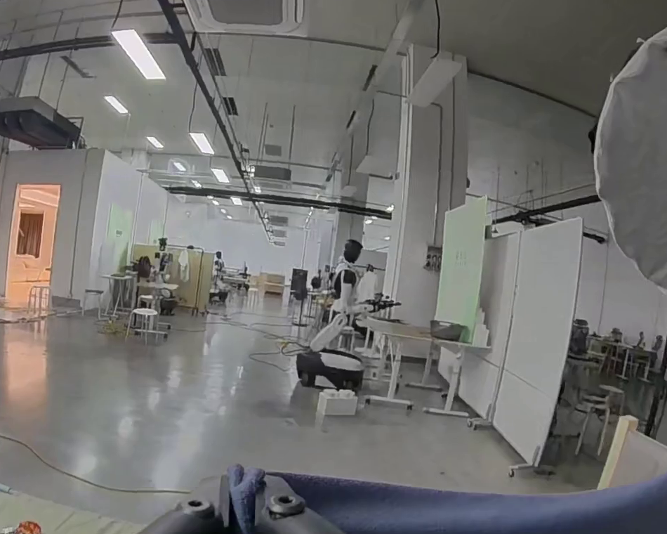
depth check: pixel (204, 262) beyond pixel (183, 486)?
Yes
Pick the farther one: pixel (82, 79) or pixel (553, 468).
The more distant is pixel (82, 79).
Do you think pixel (46, 358) or pixel (298, 237) is closer to the camera?
pixel (46, 358)
depth of pixel (543, 305)
Pixel (543, 305) sits about 2.82 m away.
